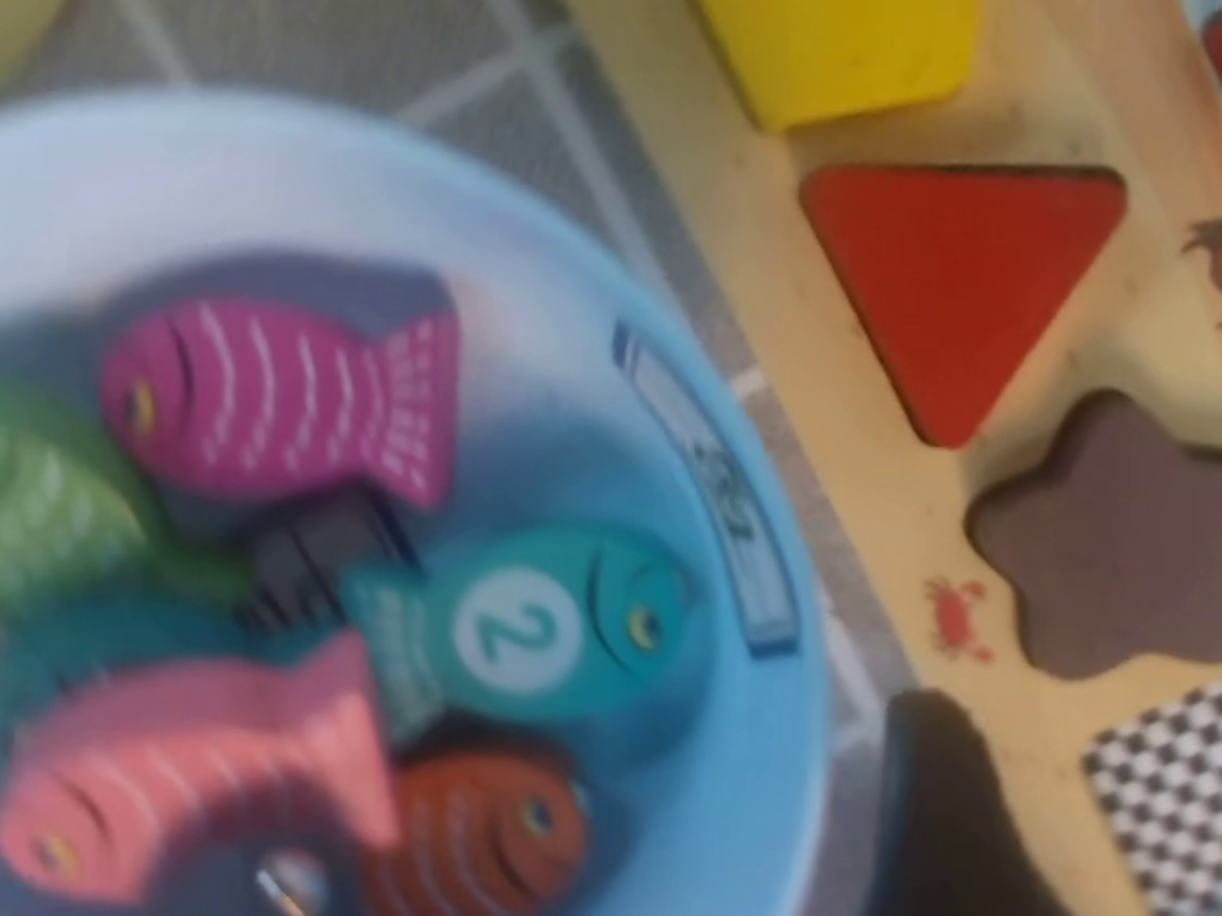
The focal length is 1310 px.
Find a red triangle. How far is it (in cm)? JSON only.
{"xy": [956, 270], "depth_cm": 14.9}
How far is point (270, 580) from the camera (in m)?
0.165
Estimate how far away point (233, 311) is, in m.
0.149
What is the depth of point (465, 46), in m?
0.156
